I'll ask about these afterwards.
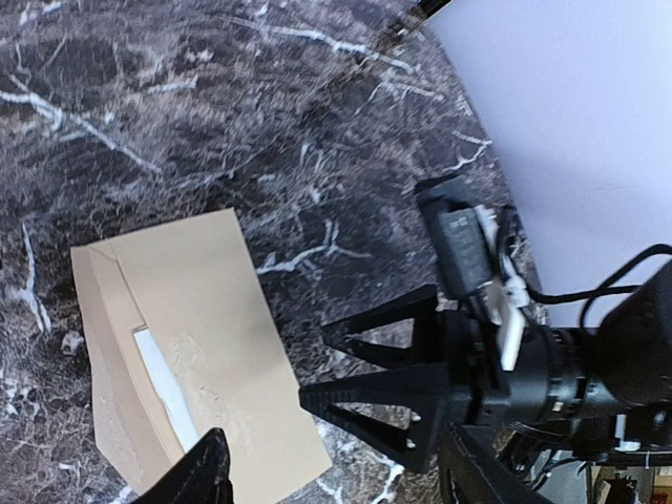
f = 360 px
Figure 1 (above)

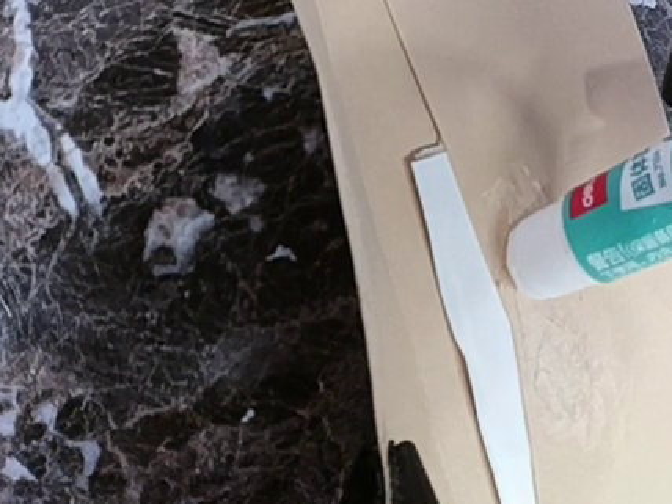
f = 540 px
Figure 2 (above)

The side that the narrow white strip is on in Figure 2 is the right.
